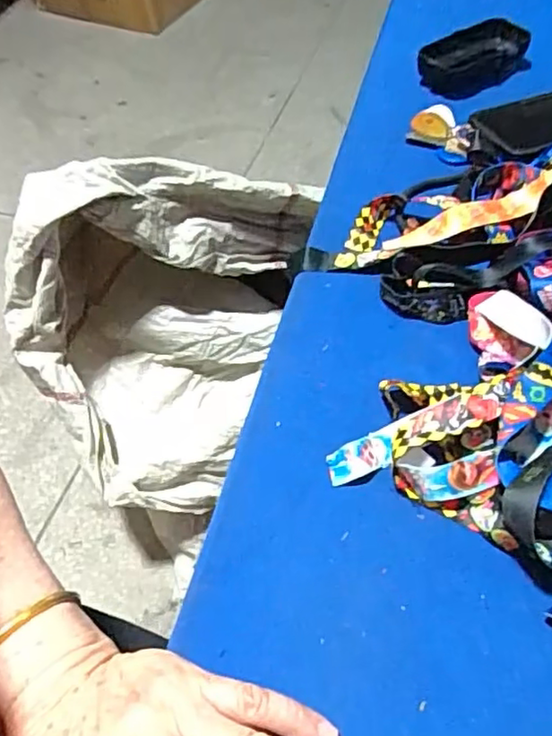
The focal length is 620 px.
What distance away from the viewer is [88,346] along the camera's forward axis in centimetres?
106.2

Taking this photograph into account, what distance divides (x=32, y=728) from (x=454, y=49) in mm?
649

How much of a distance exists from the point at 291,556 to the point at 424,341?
17.3cm

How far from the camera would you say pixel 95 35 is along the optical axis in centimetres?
237.2

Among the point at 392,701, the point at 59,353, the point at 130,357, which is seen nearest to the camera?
the point at 392,701

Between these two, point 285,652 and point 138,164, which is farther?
point 138,164

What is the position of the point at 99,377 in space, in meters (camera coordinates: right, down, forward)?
(-0.290, 0.020, 1.053)

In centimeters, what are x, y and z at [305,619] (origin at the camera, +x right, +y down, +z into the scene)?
(1.5, 12.7, 30.1)

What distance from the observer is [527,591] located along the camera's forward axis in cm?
29.9

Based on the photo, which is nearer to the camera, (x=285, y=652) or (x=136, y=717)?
(x=136, y=717)

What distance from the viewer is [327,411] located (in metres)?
0.385

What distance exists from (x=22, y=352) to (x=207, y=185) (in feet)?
1.180

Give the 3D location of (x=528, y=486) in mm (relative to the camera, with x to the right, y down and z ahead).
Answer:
(126, 59, 299)

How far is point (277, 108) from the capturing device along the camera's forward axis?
2209 millimetres

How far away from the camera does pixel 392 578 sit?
1.016 ft

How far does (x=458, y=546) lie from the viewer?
320 mm

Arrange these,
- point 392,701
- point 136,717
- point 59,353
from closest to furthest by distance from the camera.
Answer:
1. point 136,717
2. point 392,701
3. point 59,353

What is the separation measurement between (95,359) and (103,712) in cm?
84.5

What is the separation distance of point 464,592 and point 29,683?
8.43 inches

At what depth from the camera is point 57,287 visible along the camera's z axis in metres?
0.906

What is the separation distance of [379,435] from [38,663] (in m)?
0.212

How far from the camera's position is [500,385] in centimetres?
33.6

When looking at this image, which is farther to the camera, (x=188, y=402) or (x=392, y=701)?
(x=188, y=402)
